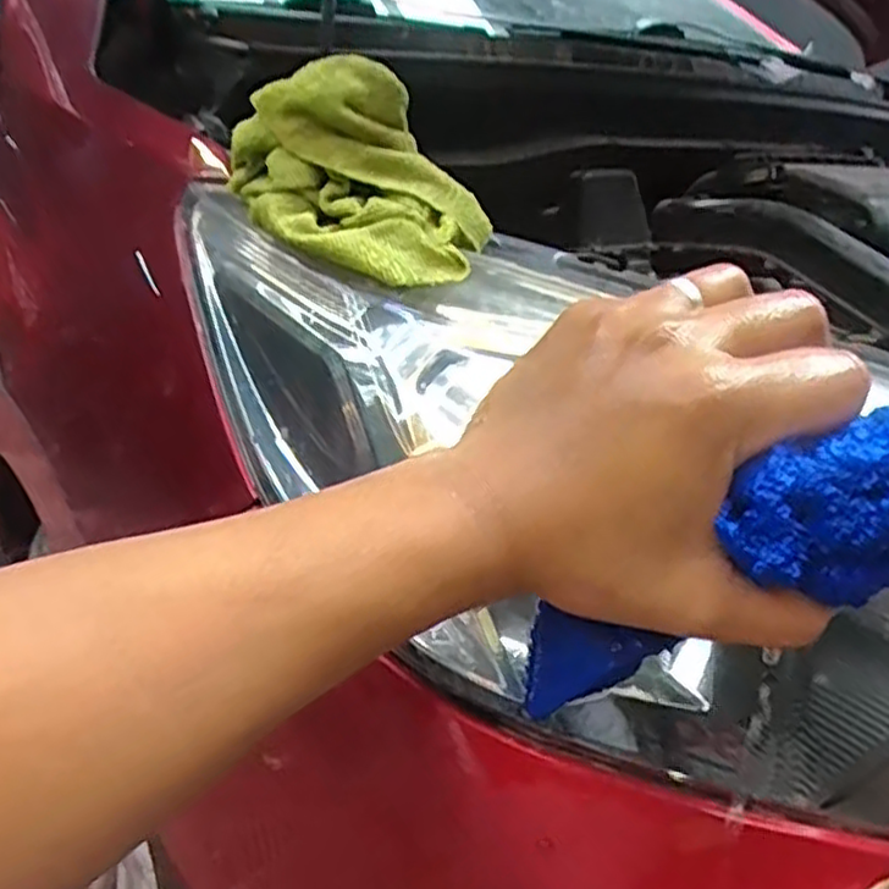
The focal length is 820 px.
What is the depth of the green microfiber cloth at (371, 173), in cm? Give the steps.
Edge pixels: (310, 61), (451, 283)
Real span ≈ 12.2 cm
Span in pixels = sqrt((451 - 310)^2 + (283 - 61)^2) = 263 px
Distance from the camera = focal length * real span / span in pixels = 820 * 12.2 / 263 = 38.0 cm
